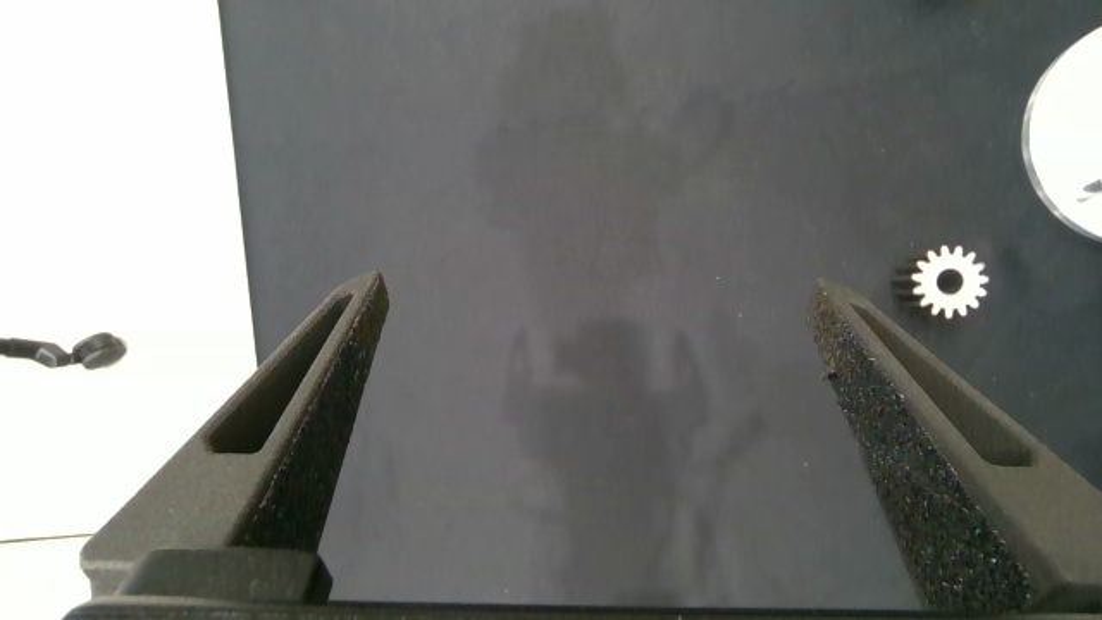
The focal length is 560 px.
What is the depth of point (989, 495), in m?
0.073
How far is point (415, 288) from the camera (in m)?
0.381
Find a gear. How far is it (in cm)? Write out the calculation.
Location: (939, 283)
Opposite edges: (912, 262), (979, 297)
Size in the image = √((979 − 912)² + (297 − 262)²) = 76 px
Physical size ≈ 4.3 cm
Depth = focal length × physical size ÷ size in the image = 560 × 4.3 ÷ 76 = 31.7 cm
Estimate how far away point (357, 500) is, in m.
0.387
